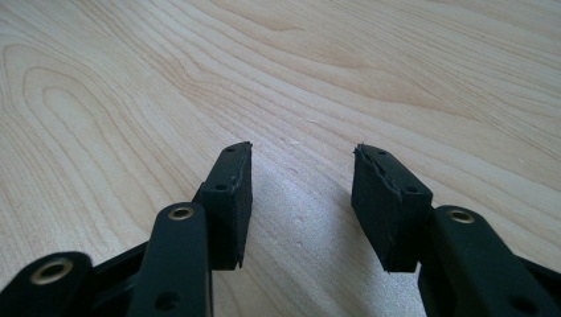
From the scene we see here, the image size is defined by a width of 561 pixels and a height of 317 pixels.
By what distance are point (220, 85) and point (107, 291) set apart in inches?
4.18

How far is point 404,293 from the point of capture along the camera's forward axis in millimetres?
91

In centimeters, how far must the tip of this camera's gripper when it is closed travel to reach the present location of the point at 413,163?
4.8

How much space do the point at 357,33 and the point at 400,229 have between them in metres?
0.140

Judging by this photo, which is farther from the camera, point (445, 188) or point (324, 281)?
point (445, 188)

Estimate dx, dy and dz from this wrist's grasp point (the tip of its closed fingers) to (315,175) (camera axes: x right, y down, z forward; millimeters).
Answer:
(5, 0, 3)

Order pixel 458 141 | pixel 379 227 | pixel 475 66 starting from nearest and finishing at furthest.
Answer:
pixel 379 227, pixel 458 141, pixel 475 66

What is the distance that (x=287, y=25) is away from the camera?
0.578ft

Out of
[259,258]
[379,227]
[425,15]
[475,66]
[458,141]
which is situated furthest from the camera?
[425,15]

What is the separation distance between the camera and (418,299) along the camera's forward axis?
0.091m

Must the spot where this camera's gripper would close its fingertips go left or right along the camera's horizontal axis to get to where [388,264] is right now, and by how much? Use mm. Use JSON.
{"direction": "right", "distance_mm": 18}

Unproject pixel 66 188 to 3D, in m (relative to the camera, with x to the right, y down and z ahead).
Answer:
(-0.082, 0.012, 0.110)

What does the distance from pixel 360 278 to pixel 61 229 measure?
0.104 m

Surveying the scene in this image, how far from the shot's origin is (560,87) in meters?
0.148

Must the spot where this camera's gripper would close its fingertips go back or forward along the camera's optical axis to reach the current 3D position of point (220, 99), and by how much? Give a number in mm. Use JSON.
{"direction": "forward", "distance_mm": 26}

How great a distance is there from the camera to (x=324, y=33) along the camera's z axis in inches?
6.77

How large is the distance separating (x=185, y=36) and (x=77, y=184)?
10.2 centimetres

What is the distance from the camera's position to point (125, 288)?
6.1 cm

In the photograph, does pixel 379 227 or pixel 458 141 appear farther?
pixel 458 141

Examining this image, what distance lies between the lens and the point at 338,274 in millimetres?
94

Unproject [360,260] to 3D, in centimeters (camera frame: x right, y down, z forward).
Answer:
(2.7, 3.5, 9.7)

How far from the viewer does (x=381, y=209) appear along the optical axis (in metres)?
0.074

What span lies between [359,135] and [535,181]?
0.072 m

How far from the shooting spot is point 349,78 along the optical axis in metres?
0.149

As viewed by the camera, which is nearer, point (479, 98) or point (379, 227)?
point (379, 227)

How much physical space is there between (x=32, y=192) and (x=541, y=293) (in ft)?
0.491

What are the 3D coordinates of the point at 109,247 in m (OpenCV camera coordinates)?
(-0.058, 0.031, 0.097)
